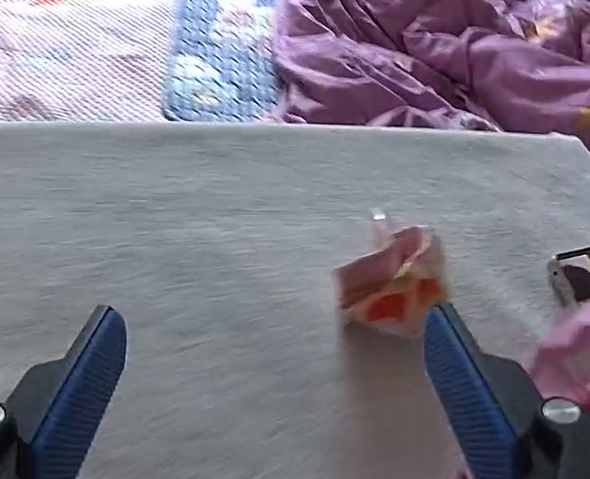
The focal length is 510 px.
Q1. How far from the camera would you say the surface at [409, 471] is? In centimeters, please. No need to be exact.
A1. The camera is 20 cm from the surface at [409, 471].

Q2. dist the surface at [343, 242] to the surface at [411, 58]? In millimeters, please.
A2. The distance is about 841 mm.

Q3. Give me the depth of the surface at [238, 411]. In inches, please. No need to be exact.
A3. The surface at [238, 411] sits about 8 in away.

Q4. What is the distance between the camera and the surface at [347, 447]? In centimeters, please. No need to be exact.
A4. The depth is 20 cm.

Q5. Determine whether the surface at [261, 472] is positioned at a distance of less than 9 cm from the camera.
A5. no

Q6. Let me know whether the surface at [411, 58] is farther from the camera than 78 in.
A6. no

